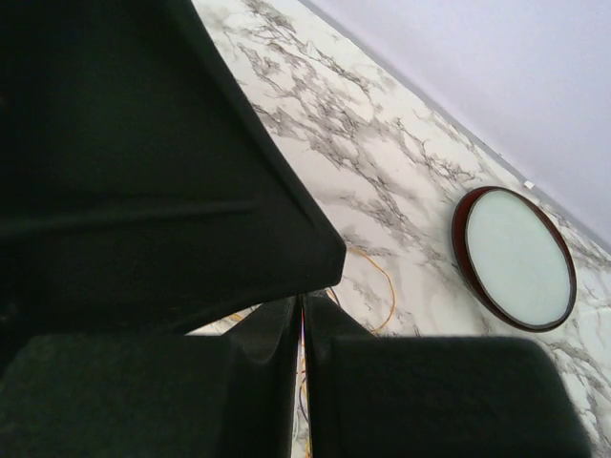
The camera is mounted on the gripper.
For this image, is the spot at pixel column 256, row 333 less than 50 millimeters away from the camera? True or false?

false

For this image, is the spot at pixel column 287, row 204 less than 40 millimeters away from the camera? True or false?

false

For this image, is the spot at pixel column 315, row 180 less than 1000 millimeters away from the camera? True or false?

true

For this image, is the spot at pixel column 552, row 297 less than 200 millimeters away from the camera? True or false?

false

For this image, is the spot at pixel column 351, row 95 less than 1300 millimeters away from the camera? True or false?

true

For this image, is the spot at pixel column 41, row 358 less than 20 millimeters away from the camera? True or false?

false

